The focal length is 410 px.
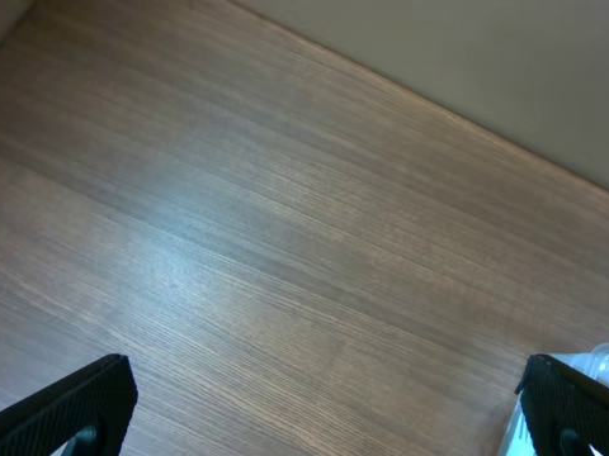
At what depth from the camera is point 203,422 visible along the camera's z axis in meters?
0.376

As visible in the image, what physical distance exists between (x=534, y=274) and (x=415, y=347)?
151mm

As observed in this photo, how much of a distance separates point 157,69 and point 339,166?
0.229m

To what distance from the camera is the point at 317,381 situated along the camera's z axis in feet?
1.266

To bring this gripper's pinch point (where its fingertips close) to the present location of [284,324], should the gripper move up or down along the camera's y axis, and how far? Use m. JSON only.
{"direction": "down", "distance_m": 0.059}

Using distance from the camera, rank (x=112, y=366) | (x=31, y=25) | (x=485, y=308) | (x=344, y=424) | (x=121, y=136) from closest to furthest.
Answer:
(x=112, y=366) < (x=344, y=424) < (x=485, y=308) < (x=121, y=136) < (x=31, y=25)

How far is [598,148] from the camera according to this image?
0.397 m

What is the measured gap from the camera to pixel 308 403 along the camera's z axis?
1.251 feet

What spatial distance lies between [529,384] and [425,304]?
1.071 feet

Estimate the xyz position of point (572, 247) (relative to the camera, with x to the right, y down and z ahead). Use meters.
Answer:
(0.289, 0.021, 0.423)

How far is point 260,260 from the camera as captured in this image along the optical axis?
41.4 cm

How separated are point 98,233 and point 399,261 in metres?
0.300

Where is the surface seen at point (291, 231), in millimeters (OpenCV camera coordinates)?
(-13, 3, 422)

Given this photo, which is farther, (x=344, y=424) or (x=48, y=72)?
(x=48, y=72)

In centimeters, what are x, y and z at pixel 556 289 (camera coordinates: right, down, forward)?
(26.3, 6.4, 41.2)

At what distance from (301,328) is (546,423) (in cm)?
32.5

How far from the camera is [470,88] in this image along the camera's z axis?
416 mm

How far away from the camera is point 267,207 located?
0.428 meters

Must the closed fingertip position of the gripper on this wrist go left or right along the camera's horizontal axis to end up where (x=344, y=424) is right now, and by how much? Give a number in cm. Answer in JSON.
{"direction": "right", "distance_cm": 3.1}

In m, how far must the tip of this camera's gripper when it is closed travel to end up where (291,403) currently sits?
0.314

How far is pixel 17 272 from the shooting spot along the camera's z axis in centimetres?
40.7

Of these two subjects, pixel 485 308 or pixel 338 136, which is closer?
pixel 485 308

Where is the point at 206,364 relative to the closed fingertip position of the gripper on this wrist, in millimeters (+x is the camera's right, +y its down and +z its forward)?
(-96, 93, 293)

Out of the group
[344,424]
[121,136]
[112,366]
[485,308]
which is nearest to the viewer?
[112,366]

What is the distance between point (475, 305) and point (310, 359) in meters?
0.174

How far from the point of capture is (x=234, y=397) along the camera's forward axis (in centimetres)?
38.2

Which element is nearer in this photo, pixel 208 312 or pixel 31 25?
pixel 208 312
